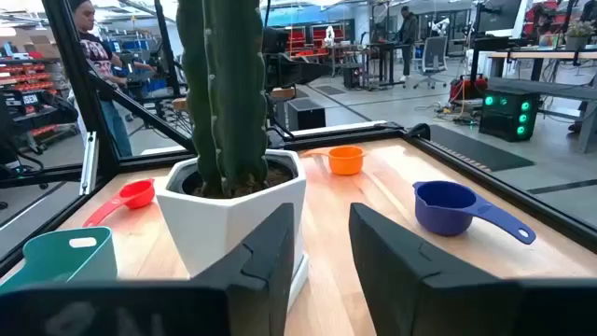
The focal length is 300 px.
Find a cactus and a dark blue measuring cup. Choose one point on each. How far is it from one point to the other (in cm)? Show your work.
Cactus: at (220, 28), depth: about 21.4 cm
Dark blue measuring cup: at (451, 211), depth: about 36.5 cm
Gap in the image plane: about 28.6 cm
Depth gap = 36.5 - 21.4 = 15.1 cm
Total distance = sqrt(gap in the image plane^2 + depth gap^2) = sqrt(28.6^2 + 15.1^2) = 32.3 cm
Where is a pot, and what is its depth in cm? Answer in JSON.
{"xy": [210, 224], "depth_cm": 23.7}
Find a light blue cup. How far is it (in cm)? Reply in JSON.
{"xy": [69, 255], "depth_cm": 37.3}
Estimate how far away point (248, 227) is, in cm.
24.0
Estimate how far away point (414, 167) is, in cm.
60.2
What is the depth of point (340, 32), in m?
5.443
